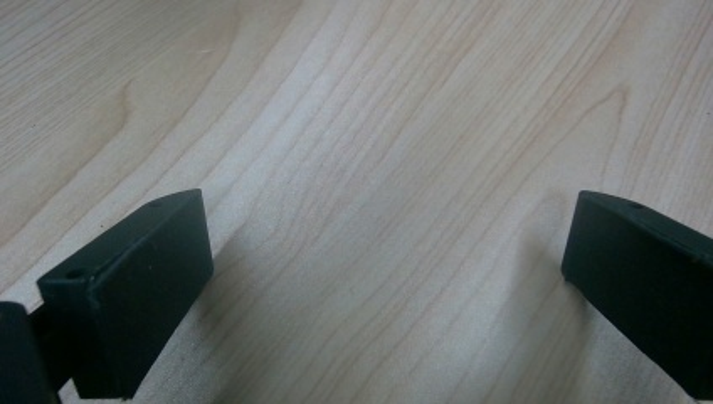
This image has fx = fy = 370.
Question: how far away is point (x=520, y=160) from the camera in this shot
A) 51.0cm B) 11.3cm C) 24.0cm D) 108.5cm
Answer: B

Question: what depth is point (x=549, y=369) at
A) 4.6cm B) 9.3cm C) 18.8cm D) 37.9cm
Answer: B

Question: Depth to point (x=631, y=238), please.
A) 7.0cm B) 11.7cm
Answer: A

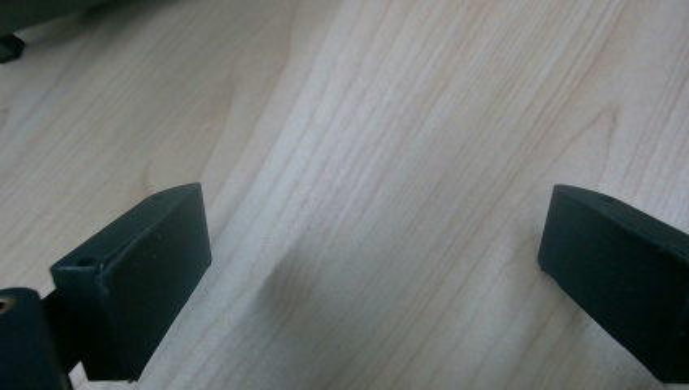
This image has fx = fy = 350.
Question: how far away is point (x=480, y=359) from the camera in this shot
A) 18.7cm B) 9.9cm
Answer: B

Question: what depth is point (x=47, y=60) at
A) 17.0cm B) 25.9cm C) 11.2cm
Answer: A

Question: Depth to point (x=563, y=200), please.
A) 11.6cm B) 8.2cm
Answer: B

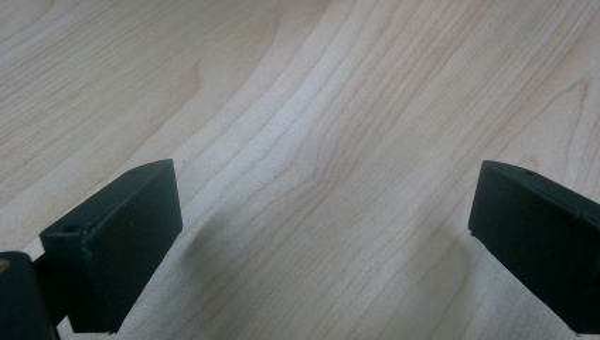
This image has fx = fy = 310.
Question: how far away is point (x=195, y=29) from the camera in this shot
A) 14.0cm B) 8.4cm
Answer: A

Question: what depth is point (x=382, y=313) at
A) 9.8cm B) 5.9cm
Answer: A

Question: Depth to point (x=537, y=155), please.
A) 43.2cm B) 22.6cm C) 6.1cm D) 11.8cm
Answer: D

